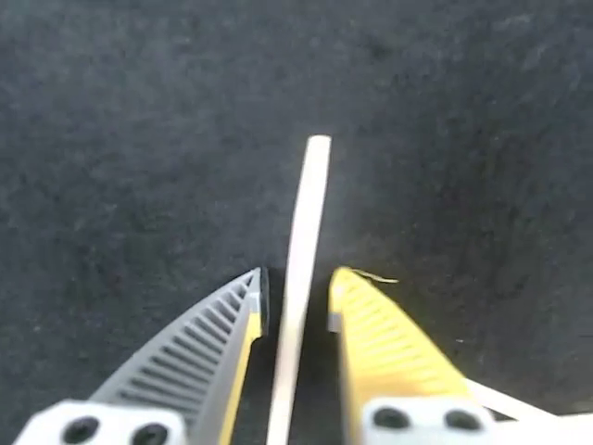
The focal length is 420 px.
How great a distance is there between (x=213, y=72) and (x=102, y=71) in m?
0.030

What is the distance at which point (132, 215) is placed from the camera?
129 mm

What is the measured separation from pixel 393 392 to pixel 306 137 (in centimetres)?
6.8

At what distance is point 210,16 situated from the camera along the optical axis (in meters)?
0.107

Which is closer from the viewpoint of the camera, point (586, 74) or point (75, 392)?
point (586, 74)

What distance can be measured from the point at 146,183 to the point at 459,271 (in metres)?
0.099

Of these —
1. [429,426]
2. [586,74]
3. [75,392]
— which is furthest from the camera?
[75,392]

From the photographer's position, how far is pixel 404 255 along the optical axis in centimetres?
13.0

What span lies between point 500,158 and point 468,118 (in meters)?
0.015

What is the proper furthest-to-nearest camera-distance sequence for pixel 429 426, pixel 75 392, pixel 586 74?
1. pixel 75 392
2. pixel 586 74
3. pixel 429 426

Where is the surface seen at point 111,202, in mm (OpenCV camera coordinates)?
(-53, -5, 128)

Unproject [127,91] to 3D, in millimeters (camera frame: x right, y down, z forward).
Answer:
(-43, -34, 115)

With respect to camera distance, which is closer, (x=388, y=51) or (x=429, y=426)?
(x=429, y=426)

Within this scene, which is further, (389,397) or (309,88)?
(309,88)

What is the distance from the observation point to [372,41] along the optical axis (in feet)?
0.352

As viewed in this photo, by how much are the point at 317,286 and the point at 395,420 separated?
0.062 meters

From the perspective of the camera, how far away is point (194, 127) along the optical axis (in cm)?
11.8

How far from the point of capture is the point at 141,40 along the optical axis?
11.0 cm

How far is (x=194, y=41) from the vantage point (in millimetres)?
109

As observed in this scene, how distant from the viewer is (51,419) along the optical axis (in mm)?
71

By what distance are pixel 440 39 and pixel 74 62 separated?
9.5 cm

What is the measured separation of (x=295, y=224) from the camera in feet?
0.420

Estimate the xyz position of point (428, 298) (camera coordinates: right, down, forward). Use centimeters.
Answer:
(4.6, 2.6, 13.6)
